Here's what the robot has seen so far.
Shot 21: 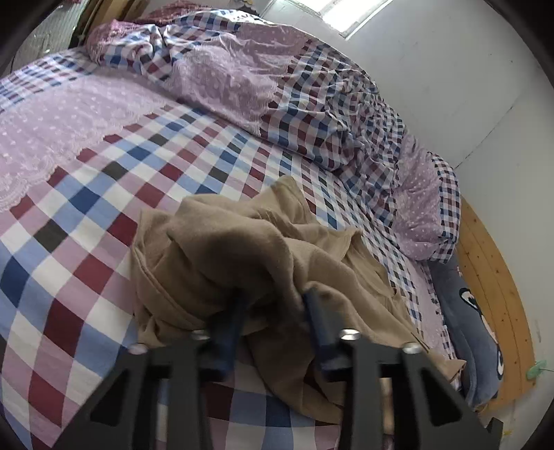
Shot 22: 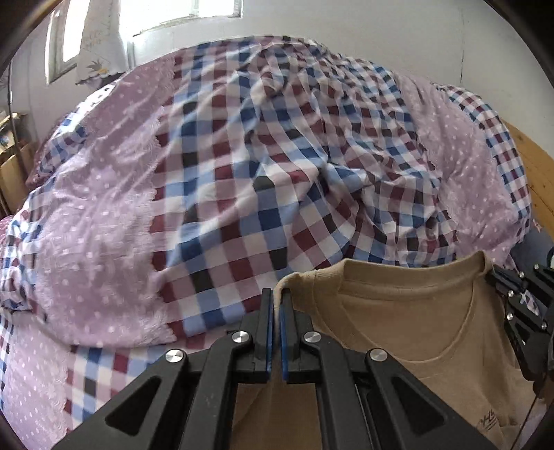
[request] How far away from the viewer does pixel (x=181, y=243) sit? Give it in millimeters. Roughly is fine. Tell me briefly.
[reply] I'd estimate 223 millimeters.
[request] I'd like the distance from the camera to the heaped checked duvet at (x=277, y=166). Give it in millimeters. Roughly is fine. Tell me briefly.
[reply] The depth is 264 millimeters.
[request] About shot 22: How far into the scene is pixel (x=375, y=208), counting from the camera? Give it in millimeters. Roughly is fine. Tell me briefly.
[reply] It's roughly 301 millimeters from the lens.
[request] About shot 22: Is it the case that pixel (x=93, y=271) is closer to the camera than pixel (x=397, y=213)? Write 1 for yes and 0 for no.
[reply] 1
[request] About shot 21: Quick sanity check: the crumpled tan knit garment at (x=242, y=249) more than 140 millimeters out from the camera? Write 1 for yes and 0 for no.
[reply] 0
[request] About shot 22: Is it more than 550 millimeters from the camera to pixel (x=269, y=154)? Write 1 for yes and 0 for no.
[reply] 0
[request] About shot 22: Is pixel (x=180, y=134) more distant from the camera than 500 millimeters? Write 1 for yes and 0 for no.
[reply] 0
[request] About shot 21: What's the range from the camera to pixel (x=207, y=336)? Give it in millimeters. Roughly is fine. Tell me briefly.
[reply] 73 millimeters or so.
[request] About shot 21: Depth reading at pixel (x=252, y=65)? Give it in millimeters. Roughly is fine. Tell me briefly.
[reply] I'd estimate 418 millimeters.
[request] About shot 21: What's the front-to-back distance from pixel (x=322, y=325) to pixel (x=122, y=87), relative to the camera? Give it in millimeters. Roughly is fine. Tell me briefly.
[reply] Roughly 165 millimeters farther from the camera.
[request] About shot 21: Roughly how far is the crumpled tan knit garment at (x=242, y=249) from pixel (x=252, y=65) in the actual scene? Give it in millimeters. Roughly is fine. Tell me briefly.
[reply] I'd say 570 millimeters.
